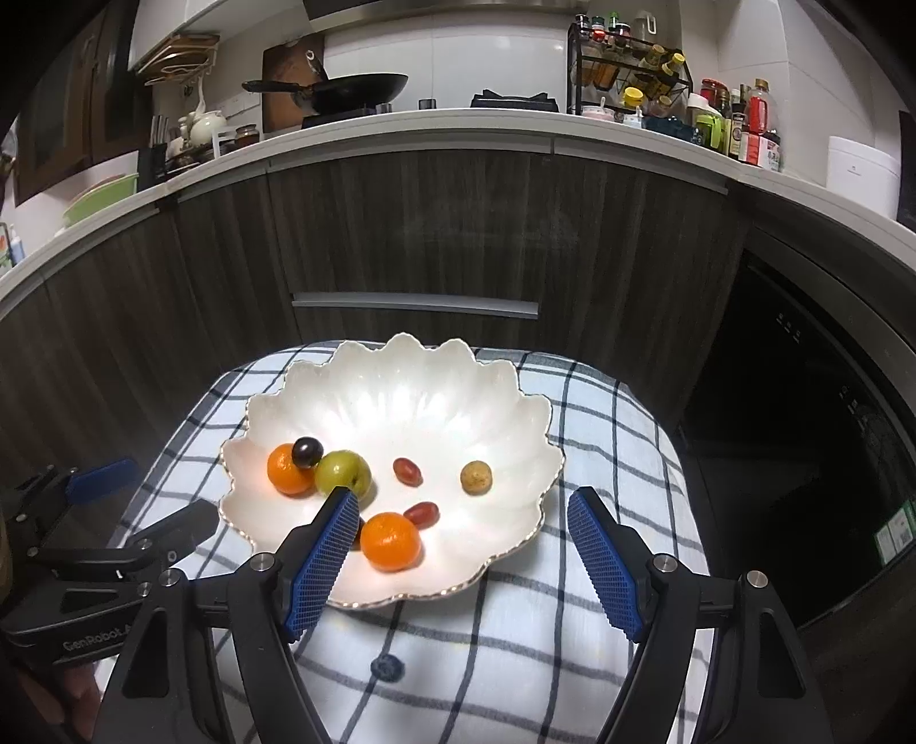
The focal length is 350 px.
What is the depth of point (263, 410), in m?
0.303
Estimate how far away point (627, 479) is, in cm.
30.5
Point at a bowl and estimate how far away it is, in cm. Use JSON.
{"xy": [443, 409], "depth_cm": 36.8}
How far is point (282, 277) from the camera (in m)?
0.741
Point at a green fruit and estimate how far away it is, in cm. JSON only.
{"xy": [342, 466], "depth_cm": 26.6}
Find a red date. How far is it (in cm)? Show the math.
Location: (405, 471)
Endpoints: (394, 460), (419, 484)
Apparent size = √((419 − 394)² + (484 − 460)²) = 35 px
Physical size ≈ 3.1 cm
Distance from the camera = focal length × physical size / apparent size = 350 × 3.1 / 35 = 31.0 cm
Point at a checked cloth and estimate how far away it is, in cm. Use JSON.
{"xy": [513, 660], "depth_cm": 19.1}
